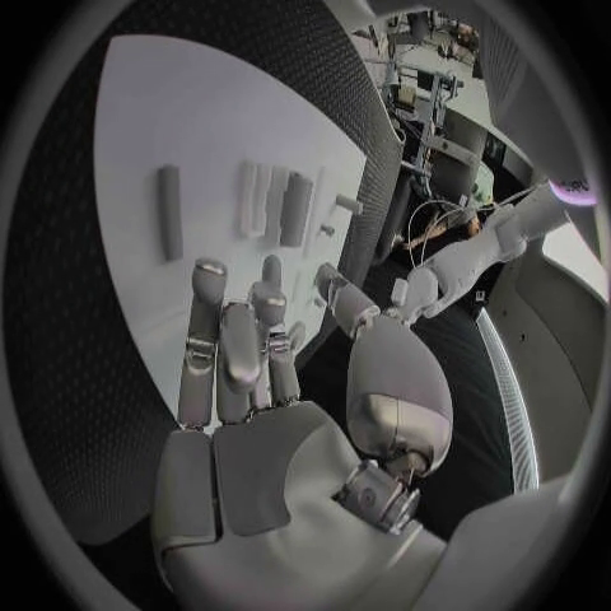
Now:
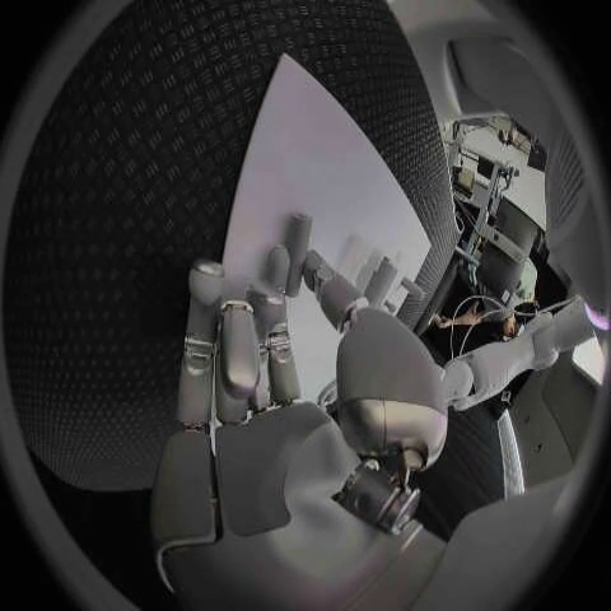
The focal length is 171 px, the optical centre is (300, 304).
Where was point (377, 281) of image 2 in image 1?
[291, 202]
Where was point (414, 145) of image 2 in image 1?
[316, 56]
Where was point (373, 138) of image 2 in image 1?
[249, 56]
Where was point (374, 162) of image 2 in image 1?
[257, 80]
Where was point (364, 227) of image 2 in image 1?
[263, 150]
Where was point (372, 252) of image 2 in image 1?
[284, 175]
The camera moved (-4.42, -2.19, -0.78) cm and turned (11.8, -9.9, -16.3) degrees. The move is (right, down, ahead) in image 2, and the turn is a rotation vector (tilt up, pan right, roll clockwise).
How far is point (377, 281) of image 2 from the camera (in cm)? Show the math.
Same point in image 1: (291, 202)
Lens distortion: too large to triangulate
Estimated depth ≈ 17.3 cm
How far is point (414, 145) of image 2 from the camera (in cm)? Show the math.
Same point in image 1: (316, 56)
Lens distortion: too large to triangulate
Estimated depth ≈ 13.8 cm
